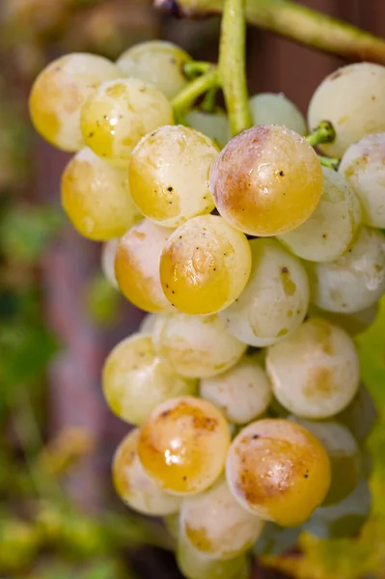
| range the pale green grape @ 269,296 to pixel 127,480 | 4.9 cm |
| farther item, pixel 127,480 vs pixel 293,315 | pixel 127,480 |
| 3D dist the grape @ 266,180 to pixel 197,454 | 4.9 cm |
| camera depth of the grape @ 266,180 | 12.5 cm |
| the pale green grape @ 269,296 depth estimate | 14.0 cm |
